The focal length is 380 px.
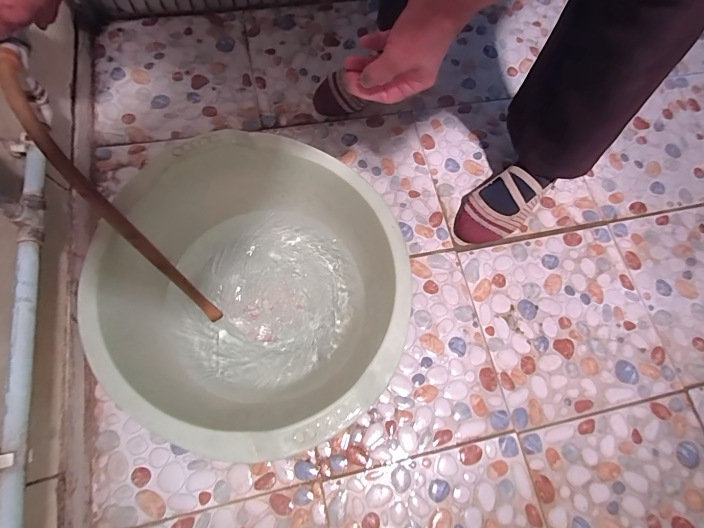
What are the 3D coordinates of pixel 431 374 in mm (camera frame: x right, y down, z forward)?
(127, 179, 605)

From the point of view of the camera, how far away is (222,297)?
60.2cm

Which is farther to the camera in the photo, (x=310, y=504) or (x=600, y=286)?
(x=600, y=286)

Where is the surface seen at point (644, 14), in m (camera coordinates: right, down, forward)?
(0.287, -0.244, 0.369)

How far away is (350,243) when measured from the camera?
59.2 cm

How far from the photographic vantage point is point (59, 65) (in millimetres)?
637

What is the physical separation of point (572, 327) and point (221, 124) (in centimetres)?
74.0

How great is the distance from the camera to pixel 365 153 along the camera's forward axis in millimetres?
723

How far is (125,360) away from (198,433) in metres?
0.128

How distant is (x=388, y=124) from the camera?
0.754 m

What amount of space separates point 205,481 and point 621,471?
0.619 meters

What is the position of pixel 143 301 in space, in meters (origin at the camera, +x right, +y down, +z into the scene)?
(-0.286, 0.052, 0.516)

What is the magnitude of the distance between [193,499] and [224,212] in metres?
0.418

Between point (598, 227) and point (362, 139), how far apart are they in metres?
0.487

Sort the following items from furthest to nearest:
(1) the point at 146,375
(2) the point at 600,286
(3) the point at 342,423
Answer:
(2) the point at 600,286 → (1) the point at 146,375 → (3) the point at 342,423

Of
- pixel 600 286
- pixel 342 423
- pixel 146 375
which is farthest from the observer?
pixel 600 286

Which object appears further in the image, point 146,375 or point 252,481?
point 252,481

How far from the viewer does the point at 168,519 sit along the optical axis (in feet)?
1.669

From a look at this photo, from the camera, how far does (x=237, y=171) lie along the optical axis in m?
0.553

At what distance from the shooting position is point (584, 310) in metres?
0.666

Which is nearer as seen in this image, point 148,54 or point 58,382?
point 58,382

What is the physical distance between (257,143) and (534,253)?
52.2cm

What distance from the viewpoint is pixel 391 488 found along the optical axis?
0.543 m
